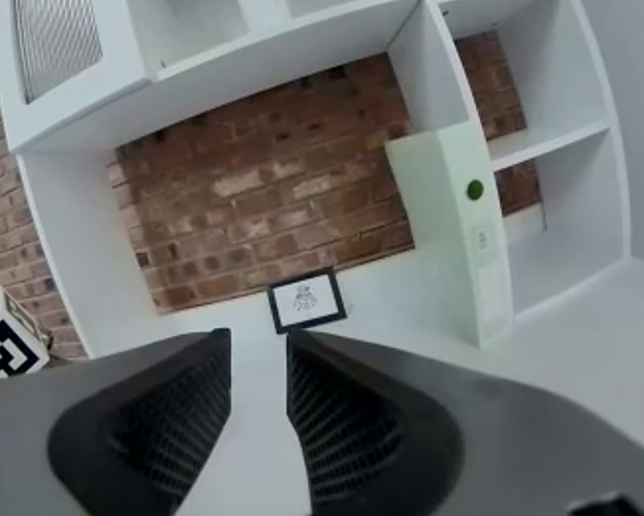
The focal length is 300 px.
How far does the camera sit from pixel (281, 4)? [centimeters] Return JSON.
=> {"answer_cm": 34.7}
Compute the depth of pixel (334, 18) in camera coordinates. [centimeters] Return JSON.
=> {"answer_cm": 32.1}
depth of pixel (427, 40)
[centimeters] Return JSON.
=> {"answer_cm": 37.5}
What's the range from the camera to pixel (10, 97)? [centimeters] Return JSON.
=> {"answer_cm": 27.6}
